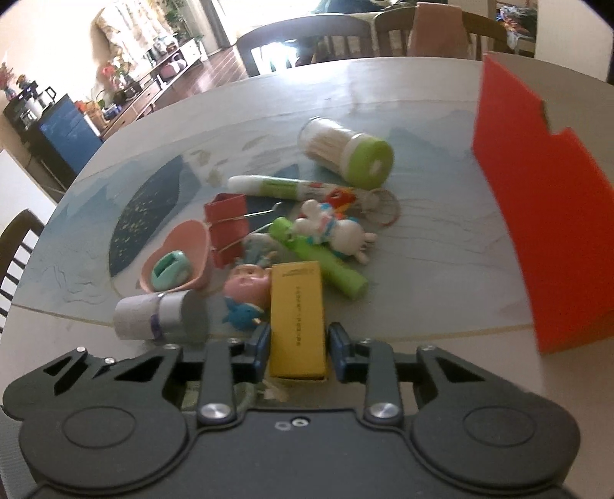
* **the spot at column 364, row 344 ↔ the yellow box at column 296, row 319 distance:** 4.3 centimetres.
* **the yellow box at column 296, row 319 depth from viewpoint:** 13.2 centimetres.
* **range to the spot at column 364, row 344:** 9.7 centimetres.
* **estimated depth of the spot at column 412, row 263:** 18.5 centimetres.
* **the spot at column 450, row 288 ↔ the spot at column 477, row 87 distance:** 32.2 centimetres.
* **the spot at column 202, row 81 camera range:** 285.8 centimetres.
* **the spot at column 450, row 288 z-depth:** 16.9 centimetres.
